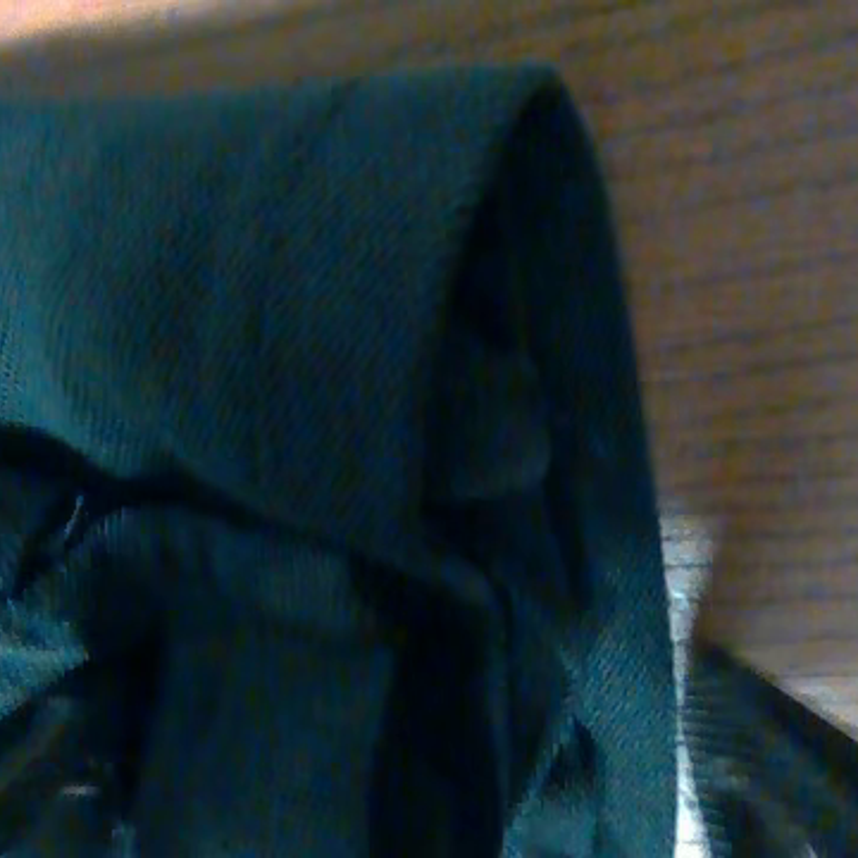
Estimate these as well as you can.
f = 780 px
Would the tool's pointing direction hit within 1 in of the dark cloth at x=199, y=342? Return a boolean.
false
